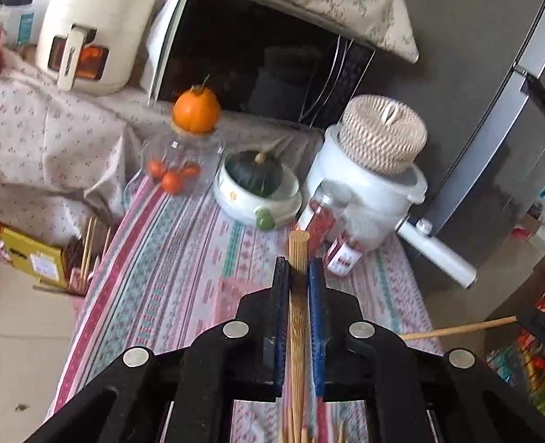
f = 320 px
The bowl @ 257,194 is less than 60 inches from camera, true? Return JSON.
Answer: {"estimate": true}
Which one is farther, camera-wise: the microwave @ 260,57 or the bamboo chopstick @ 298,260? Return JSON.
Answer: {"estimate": "microwave"}
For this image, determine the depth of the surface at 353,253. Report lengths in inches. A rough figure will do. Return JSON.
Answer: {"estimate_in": 21}
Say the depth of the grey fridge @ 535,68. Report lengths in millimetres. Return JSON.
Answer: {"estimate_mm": 472}
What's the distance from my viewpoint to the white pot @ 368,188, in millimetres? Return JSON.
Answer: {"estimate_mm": 565}
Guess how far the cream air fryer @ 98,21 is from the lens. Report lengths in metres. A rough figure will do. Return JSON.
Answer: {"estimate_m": 0.47}
